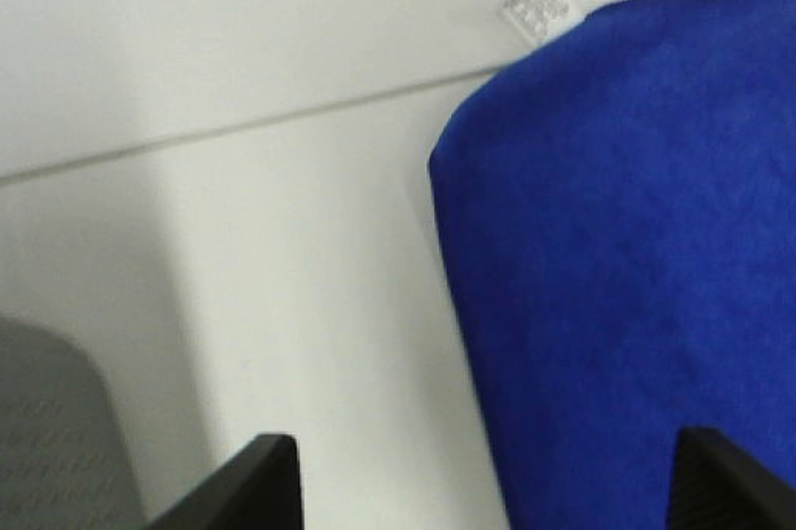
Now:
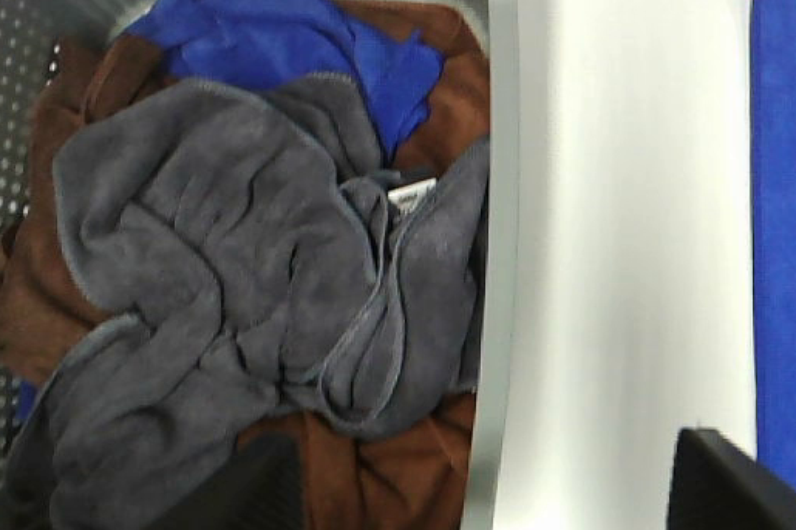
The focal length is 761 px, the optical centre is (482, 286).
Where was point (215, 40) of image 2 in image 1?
out of view
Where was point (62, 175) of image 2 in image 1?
out of view
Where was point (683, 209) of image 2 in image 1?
out of view
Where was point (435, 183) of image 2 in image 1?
out of view
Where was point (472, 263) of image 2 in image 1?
out of view
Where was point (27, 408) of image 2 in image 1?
out of view
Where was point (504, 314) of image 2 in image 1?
out of view
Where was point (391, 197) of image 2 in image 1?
out of view
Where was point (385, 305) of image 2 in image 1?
out of view
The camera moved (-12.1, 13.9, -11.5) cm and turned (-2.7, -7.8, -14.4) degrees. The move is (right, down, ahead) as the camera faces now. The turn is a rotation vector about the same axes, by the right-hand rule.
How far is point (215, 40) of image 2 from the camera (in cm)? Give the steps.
Same point in image 1: out of view, so can't triangulate
Depth ≈ 42.6 cm
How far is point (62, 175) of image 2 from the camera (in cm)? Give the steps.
Same point in image 1: out of view, so can't triangulate
Depth ≈ 37.8 cm
